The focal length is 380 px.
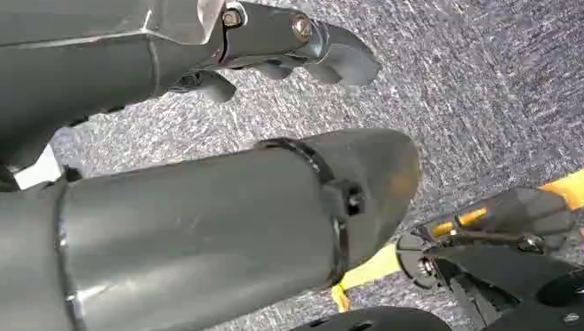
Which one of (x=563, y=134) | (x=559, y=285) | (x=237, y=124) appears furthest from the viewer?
(x=237, y=124)

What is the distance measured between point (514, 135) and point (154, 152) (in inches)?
27.22

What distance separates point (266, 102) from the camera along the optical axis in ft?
2.277

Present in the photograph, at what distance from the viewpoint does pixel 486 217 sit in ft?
1.722

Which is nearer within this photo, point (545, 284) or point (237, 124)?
point (545, 284)

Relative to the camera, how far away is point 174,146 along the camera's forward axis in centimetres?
81.3

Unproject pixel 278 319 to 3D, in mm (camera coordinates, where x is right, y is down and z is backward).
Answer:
(-26, 297, -726)

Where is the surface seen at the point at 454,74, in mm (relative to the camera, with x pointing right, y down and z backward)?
(226, -127, -538)

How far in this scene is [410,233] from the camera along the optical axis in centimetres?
58.0

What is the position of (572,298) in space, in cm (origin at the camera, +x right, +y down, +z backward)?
(15.3, 7.3, -20.8)

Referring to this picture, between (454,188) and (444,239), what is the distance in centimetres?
7.5

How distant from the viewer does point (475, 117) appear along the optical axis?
0.529 meters

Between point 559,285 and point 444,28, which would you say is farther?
point 444,28

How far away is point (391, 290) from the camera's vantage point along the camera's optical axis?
0.615 meters

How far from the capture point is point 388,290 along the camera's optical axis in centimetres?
61.8

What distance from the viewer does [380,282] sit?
2.041ft

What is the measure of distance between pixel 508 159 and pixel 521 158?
0.015 meters

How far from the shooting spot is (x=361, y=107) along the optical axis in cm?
61.0

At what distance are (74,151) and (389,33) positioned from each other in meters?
0.857

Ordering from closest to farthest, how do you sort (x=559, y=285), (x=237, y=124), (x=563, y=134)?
1. (x=559, y=285)
2. (x=563, y=134)
3. (x=237, y=124)

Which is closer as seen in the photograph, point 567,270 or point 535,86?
point 567,270

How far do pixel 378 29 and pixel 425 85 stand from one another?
0.113 m

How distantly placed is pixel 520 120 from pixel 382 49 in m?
0.215
